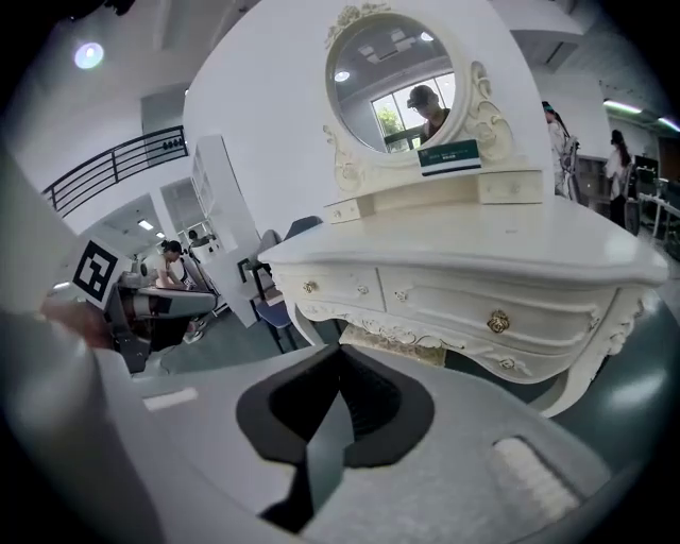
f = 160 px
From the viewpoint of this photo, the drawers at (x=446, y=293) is 21 cm away.
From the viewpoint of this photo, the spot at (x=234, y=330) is 144 cm away.
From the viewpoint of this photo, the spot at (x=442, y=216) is 32 cm away.
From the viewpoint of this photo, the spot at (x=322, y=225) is 71 cm away.
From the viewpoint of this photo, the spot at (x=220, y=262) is 121 cm away.
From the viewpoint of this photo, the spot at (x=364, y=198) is 55 cm away.
